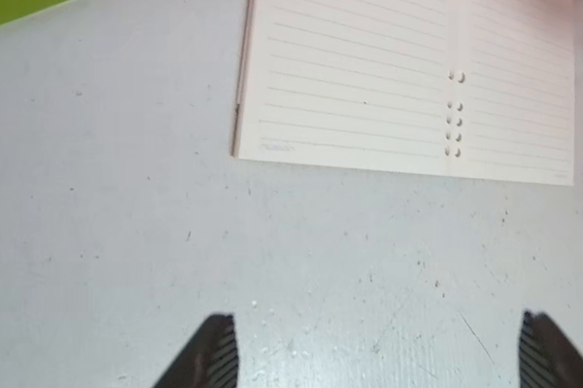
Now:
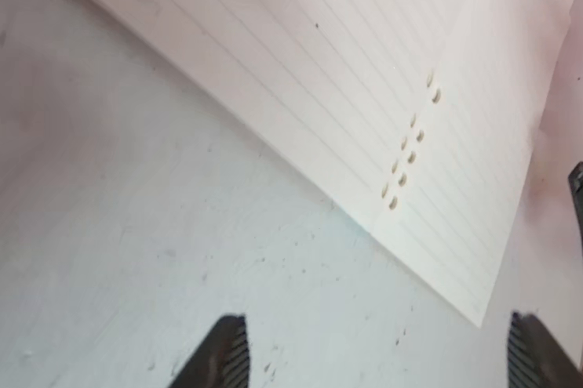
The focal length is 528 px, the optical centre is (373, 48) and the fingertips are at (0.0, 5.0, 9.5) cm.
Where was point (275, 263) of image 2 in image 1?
[399, 215]
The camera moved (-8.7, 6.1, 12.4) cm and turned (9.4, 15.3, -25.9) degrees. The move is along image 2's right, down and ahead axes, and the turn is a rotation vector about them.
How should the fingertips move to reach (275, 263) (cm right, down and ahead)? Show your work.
Same point in image 1: (399, 215)
Lens distortion: small, but non-square pixels can throw off triangulation
Depth by eye ≈ 16.4 cm
Right of the camera ≈ -3.0 cm
Down from the camera ≈ 6.3 cm
From the fingertips = (right, down, depth) - fingertips = (-3.0, 6.3, 16.4) - (0.0, 5.0, 9.5) = (-3.0, 1.3, 6.9) cm
Between the fingers? no
